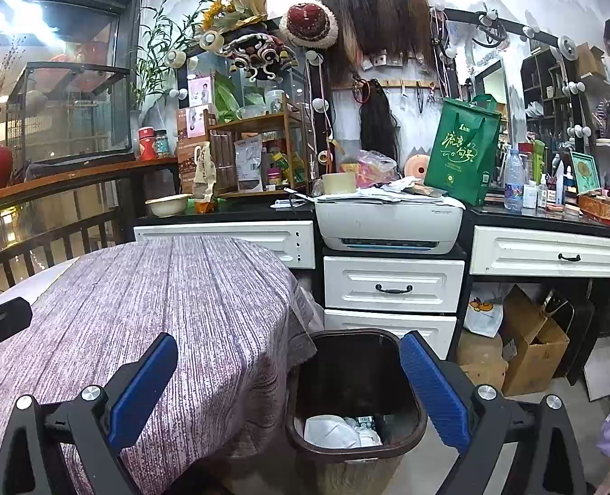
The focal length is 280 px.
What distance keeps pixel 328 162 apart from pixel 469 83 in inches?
27.84

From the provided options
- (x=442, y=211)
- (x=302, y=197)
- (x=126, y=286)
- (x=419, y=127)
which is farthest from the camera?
(x=419, y=127)

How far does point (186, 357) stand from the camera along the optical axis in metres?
0.250

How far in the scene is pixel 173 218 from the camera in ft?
3.169

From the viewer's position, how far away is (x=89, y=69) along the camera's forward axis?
0.771 m

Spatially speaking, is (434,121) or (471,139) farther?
(434,121)

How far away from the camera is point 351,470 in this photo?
31.0 cm

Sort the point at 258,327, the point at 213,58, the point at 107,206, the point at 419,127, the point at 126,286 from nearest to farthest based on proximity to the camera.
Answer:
the point at 258,327 → the point at 126,286 → the point at 419,127 → the point at 213,58 → the point at 107,206

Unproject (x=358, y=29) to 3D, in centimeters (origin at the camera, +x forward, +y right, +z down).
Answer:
(86.6, 23.0, -90.0)

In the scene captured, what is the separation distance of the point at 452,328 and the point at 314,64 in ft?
3.606

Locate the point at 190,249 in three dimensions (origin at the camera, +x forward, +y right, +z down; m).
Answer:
(0.640, -0.279, 0.002)

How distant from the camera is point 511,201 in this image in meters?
0.690

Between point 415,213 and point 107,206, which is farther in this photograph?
point 107,206

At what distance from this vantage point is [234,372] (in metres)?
0.233

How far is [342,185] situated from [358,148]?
14.31 inches

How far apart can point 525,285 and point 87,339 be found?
1.537 m

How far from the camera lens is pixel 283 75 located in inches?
41.16

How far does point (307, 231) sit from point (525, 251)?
27.07 inches

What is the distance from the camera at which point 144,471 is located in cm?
13.7

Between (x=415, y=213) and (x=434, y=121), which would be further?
(x=434, y=121)

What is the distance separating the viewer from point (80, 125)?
1061mm

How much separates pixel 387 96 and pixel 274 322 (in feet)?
3.441

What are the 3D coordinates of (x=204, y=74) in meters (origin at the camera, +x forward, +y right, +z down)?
(1.118, -0.482, -0.865)
